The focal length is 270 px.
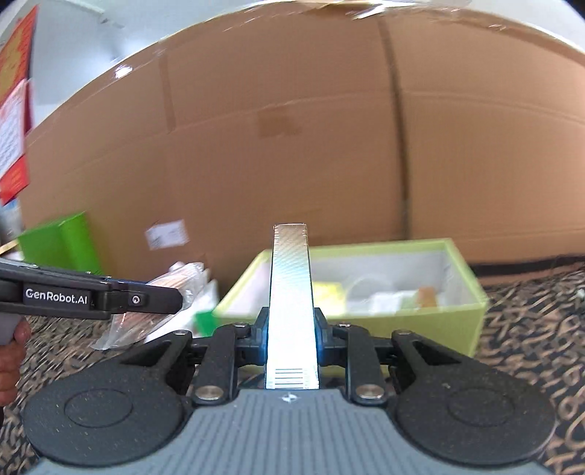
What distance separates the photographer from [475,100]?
0.960ft

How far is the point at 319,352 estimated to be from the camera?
0.310 ft

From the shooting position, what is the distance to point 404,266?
0.37 metres

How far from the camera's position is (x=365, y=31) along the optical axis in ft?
0.95

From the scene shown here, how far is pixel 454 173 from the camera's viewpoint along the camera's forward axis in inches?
13.52

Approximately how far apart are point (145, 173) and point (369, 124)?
373 millimetres

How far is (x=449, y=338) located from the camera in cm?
22.6

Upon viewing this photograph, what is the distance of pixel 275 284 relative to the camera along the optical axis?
13.4 centimetres

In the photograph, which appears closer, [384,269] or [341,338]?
[341,338]

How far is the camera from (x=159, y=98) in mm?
363

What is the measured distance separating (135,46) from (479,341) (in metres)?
2.33

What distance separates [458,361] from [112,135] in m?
0.56

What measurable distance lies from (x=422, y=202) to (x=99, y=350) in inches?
22.71

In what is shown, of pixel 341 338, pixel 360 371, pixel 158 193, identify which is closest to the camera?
pixel 360 371

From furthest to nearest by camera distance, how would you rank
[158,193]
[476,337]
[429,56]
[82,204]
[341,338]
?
[82,204]
[158,193]
[429,56]
[476,337]
[341,338]

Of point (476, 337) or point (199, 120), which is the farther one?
point (199, 120)

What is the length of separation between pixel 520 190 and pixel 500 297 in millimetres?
181

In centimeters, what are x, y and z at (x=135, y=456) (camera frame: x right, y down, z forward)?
(-2.7, 3.7, 3.2)

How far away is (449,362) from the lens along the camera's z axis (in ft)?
0.22

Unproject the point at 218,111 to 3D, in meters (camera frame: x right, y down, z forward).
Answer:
(-0.106, -0.205, 0.364)

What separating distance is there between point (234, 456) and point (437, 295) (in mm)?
410

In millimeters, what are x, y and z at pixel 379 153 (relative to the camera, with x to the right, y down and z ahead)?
(131, -136, 361)

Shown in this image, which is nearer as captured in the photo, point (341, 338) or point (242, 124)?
point (341, 338)
